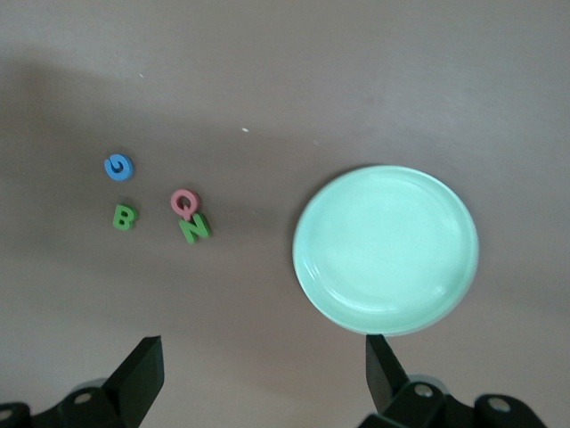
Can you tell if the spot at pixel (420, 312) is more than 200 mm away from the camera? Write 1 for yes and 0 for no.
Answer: 1
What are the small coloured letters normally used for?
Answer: Learning letters and spelling words
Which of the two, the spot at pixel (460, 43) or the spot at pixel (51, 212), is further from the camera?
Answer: the spot at pixel (51, 212)
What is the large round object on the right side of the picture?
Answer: A plate
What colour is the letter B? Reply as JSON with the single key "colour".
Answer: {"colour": "green"}
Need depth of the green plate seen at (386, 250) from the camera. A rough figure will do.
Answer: approximately 400 mm
